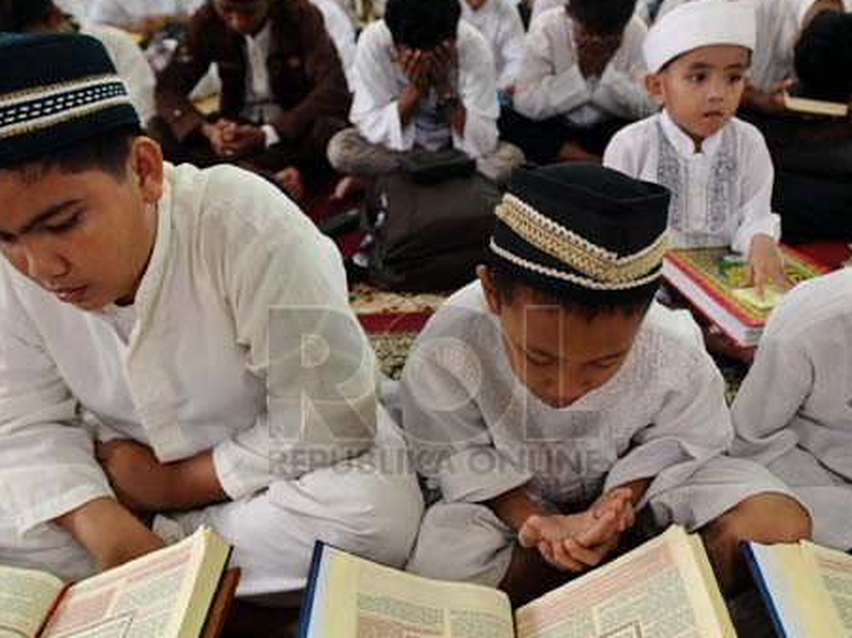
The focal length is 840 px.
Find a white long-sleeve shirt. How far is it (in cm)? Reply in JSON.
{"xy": [180, 354], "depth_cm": 94.8}
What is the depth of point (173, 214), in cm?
89.4
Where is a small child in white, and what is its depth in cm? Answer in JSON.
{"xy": [705, 135], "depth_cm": 154.6}
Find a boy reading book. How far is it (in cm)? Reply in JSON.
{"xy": [148, 336], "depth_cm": 92.3}
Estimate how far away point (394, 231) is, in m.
1.734
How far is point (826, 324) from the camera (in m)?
0.941
